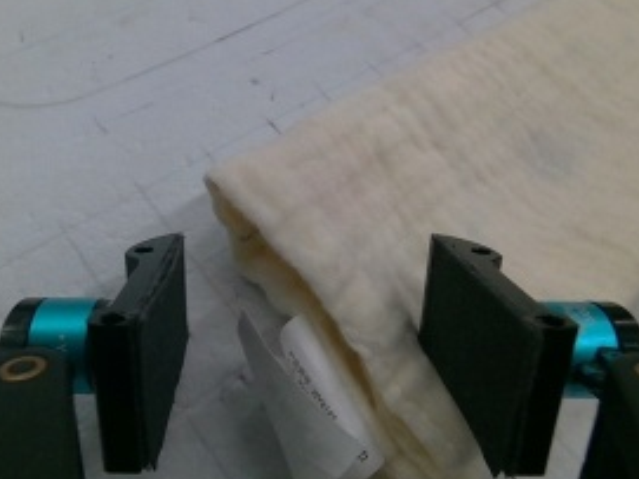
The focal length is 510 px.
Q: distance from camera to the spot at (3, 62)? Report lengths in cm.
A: 13.0 cm
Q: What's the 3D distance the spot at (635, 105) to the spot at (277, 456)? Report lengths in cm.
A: 12.7 cm
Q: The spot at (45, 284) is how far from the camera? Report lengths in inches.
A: 4.1 in
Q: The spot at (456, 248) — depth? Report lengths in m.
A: 0.085 m
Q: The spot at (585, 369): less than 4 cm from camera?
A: Nope
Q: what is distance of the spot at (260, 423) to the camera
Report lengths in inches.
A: 4.0 in
